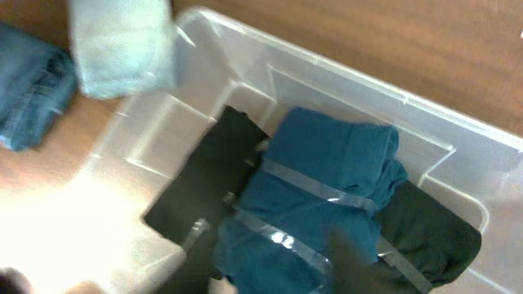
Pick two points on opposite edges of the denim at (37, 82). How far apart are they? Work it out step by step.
Actual span ≈ 18.5 cm
Edge pixels: (37, 39), (37, 143)
Apparent span = 143 - 39 = 104 px
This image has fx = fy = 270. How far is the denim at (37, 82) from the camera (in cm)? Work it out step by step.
Depth = focal length · actual span / apparent span = 270 · 18.5 / 104 = 48.0 cm
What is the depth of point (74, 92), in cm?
48.0
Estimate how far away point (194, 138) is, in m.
0.37
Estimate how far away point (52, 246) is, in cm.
41.5
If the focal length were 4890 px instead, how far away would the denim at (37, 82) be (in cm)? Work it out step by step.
Depth = focal length · actual span / apparent span = 4890 · 18.5 / 104 = 869.9 cm
